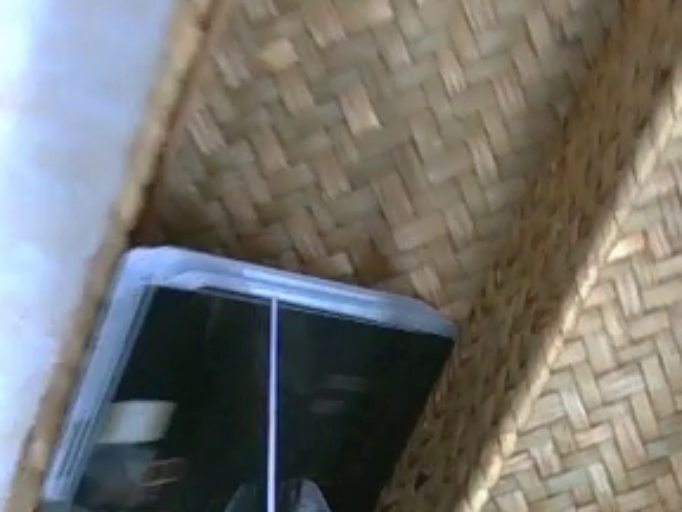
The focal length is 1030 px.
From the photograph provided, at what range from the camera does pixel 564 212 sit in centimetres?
21.4

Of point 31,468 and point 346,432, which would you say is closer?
point 31,468

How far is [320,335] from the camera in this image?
213mm

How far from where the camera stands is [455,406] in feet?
0.75

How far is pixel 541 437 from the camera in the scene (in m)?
0.26

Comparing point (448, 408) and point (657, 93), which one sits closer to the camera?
point (657, 93)

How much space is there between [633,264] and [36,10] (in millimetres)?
151

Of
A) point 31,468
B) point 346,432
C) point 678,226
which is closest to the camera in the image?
point 31,468

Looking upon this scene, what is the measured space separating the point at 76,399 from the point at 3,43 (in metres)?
0.09

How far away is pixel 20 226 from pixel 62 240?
11 mm

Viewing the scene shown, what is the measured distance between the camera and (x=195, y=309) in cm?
19.1

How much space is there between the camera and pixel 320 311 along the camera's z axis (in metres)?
0.21

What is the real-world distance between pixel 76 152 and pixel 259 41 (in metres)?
0.05

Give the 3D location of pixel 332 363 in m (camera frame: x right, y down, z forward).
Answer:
(-0.002, 0.023, 0.217)

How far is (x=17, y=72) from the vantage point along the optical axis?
23.6 cm

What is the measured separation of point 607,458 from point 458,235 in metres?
0.07

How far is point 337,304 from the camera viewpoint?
0.701 ft

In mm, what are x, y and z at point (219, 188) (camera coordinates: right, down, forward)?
(-29, -15, 243)

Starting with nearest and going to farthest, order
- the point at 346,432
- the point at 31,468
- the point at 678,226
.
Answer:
the point at 31,468 → the point at 346,432 → the point at 678,226

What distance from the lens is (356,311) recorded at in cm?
21.8

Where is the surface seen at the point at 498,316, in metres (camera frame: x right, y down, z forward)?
(0.034, 0.014, 0.228)

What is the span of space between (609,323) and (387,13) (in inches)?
3.58
